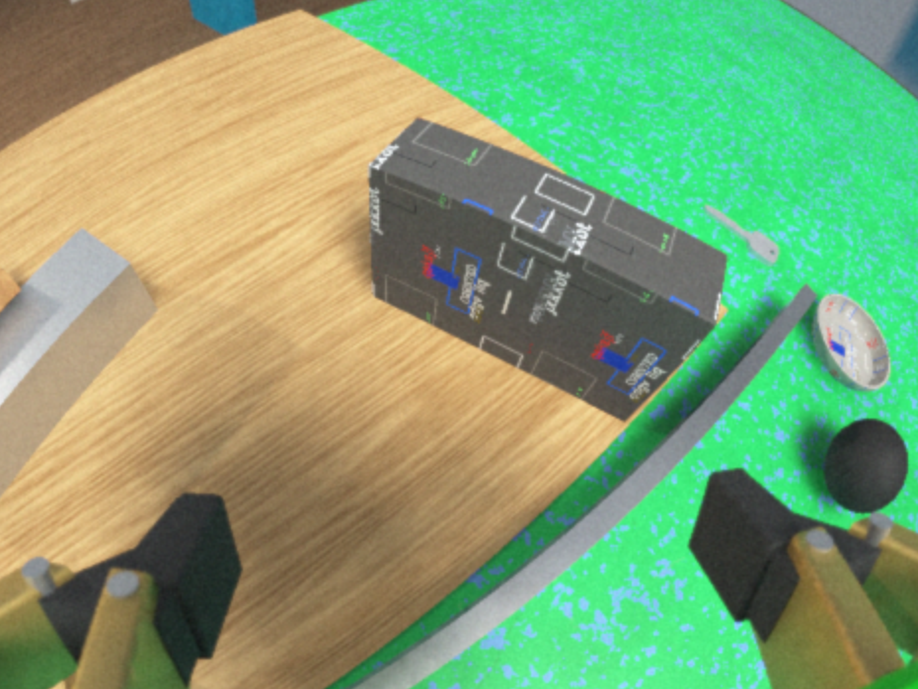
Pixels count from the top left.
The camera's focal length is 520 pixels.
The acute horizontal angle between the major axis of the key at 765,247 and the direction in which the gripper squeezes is 42°.
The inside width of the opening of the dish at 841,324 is 5.6 cm.
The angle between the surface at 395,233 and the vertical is 0°.
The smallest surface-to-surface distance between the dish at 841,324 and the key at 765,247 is 3.6 cm.
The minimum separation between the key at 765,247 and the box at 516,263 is 11.7 cm.
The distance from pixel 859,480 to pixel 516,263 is 17.1 cm.
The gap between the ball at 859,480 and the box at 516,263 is 9.7 cm.
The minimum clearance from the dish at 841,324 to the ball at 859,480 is 3.1 cm.
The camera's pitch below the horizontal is 59°.
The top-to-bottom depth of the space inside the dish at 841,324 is 1.0 cm.
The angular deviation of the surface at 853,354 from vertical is 90°.
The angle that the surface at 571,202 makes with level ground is 0°.
